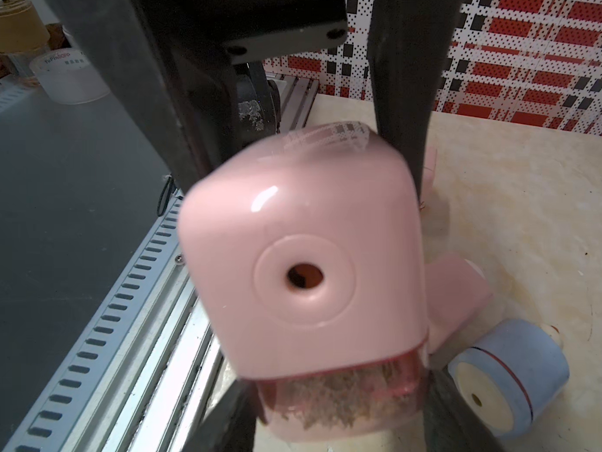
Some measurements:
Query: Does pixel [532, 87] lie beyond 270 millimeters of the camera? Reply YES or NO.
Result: YES
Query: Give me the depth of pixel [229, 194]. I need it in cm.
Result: Around 7 centimeters.
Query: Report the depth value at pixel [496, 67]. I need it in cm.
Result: 51 centimeters, roughly.
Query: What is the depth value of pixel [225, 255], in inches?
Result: Approximately 3 inches.
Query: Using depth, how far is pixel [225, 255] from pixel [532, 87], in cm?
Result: Close to 70 centimeters.
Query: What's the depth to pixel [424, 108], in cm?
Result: It's roughly 8 centimeters from the lens.
